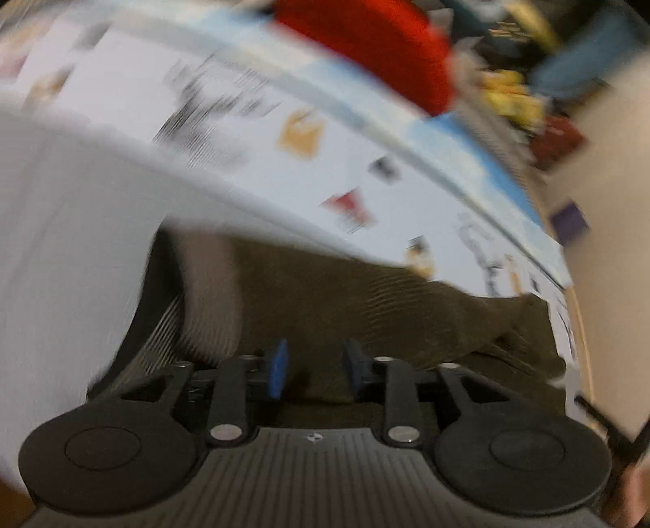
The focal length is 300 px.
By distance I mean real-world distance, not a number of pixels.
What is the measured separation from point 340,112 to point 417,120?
317mm

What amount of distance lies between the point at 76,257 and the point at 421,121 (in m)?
0.843

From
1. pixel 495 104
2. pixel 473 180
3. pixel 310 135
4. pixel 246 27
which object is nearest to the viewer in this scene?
pixel 310 135

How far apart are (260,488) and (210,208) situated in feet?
0.951

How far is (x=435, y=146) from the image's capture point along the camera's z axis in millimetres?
711

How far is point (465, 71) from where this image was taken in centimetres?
116.8

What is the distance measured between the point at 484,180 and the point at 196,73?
0.859m

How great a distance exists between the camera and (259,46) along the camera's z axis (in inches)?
20.06

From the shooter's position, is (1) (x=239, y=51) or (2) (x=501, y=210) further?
(2) (x=501, y=210)

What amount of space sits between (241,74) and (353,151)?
0.242 m

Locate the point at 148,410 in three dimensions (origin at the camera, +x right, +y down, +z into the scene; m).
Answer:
(-0.042, 0.035, 0.062)

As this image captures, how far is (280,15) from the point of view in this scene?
572mm

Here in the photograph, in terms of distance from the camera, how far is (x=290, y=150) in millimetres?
403

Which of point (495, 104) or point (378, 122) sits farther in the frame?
point (495, 104)

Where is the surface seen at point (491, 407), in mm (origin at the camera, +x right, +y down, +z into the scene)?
(46, 35, 64)

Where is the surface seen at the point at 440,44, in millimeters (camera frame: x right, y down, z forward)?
(360, -662, 643)

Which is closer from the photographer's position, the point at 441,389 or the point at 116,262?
the point at 441,389

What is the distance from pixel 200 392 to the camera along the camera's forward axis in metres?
0.085

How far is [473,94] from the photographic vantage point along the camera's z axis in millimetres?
1073

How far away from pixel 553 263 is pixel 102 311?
4.322ft

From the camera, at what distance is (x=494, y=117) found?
113.8 cm

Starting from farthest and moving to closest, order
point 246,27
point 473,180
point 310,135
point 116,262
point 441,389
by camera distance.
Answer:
point 473,180 > point 246,27 > point 310,135 > point 116,262 > point 441,389

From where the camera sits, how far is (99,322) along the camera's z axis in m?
0.193
